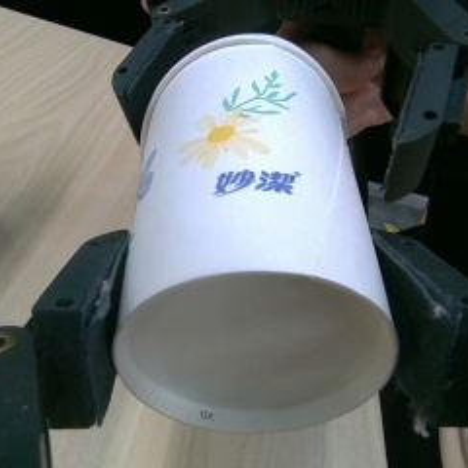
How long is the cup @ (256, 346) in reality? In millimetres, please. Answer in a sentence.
It comes to about 89 mm.
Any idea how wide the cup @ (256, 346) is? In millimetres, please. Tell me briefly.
Around 44 mm, I'd say.
